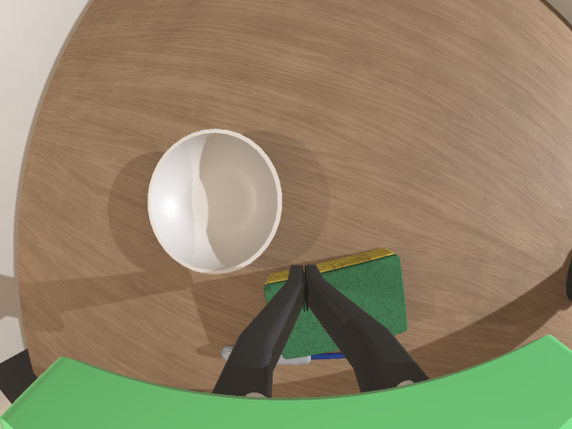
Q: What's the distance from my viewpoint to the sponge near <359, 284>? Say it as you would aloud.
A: Sixteen centimetres.
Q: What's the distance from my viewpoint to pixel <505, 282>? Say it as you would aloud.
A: Nineteen centimetres.
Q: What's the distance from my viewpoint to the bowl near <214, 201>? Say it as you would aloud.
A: Twenty centimetres.
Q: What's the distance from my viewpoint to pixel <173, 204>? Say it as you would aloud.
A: Nineteen centimetres.
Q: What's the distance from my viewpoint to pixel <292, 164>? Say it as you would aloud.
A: Twenty centimetres.
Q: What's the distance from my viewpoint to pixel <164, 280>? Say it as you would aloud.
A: Twenty-one centimetres.
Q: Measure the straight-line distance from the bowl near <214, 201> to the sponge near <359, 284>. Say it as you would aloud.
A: Thirteen centimetres.
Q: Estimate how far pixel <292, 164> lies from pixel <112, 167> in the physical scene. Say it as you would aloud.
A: Eighteen centimetres.
